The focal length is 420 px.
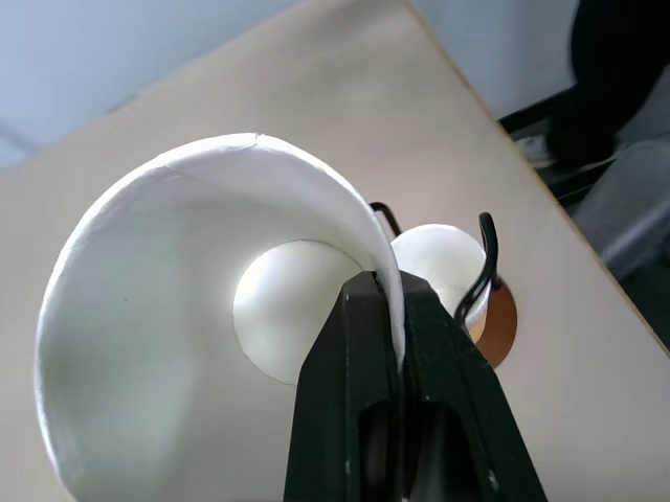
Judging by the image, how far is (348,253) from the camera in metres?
0.123

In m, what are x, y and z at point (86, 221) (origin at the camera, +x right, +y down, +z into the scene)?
(-0.043, -0.005, 0.071)

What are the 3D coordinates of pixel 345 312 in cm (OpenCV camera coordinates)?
(0.2, 1.0, 7.0)

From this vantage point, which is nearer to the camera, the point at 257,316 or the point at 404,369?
the point at 404,369

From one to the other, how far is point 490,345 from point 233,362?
0.752 ft

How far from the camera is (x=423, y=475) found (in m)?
0.063

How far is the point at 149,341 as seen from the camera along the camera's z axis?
0.102m

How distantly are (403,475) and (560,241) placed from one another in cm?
31.4

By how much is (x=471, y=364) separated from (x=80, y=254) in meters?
0.070

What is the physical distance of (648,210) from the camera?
1.299 ft

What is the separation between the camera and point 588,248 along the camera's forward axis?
0.317m

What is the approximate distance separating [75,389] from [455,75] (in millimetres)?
456

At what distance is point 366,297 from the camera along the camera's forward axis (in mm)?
73

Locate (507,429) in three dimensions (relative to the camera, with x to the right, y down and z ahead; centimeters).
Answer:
(2.4, 2.5, 5.7)

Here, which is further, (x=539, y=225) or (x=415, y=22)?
(x=415, y=22)

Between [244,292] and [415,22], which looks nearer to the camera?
[244,292]

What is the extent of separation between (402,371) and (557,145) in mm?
1125

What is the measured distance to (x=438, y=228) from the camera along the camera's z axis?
0.227 meters

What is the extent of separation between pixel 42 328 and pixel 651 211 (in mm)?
484

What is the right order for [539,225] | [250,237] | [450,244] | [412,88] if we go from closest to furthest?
1. [250,237]
2. [450,244]
3. [539,225]
4. [412,88]

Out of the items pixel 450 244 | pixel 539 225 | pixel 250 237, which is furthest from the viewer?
pixel 539 225

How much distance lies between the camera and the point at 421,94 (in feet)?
1.462

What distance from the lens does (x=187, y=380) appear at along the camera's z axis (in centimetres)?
11.1
